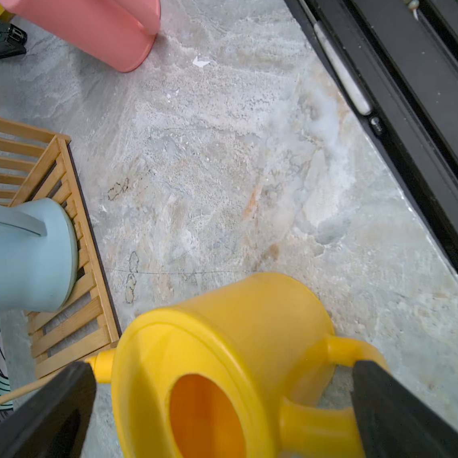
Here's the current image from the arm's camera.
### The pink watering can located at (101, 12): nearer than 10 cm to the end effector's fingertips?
No.

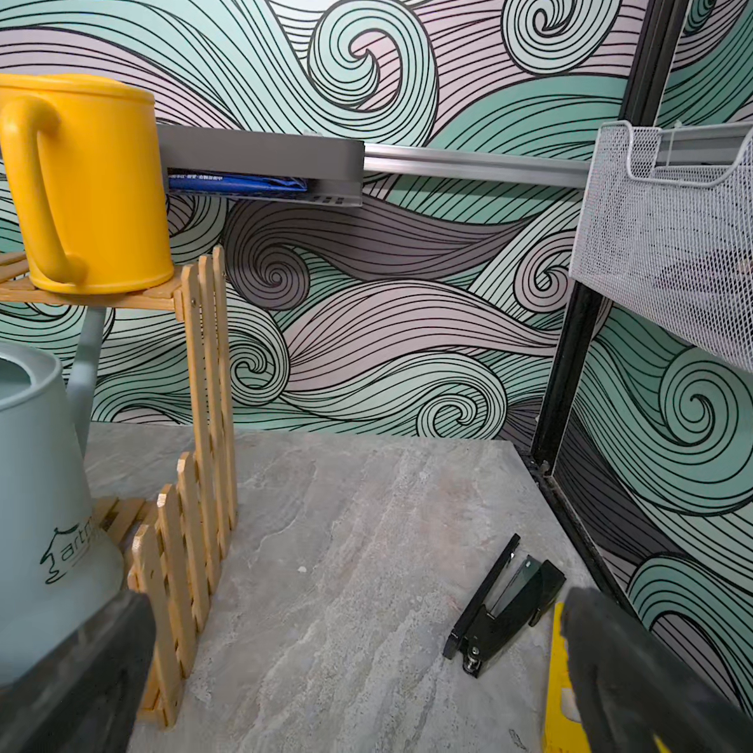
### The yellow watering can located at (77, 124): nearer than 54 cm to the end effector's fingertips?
Yes.

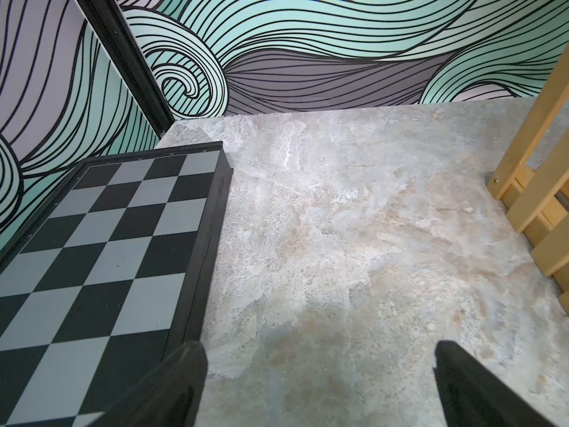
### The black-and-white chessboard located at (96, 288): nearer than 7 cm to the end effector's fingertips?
No.

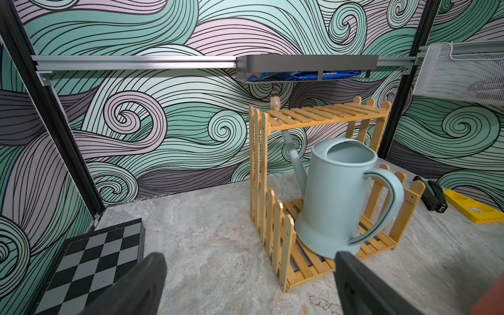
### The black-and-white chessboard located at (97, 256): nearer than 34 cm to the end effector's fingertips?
No.

